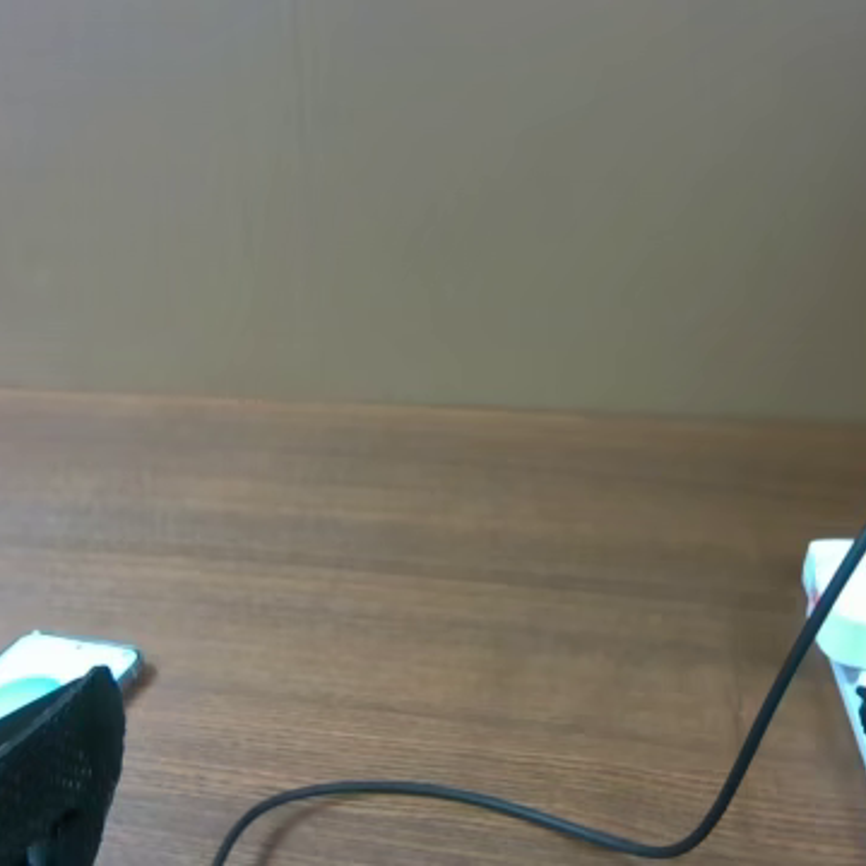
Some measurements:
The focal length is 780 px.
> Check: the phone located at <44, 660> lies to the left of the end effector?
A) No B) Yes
B)
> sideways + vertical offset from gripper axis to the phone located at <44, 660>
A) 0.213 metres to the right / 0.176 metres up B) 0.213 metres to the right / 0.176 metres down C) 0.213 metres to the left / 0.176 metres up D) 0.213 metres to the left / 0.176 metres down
D)
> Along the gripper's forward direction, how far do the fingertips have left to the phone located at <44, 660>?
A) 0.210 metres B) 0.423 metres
A)
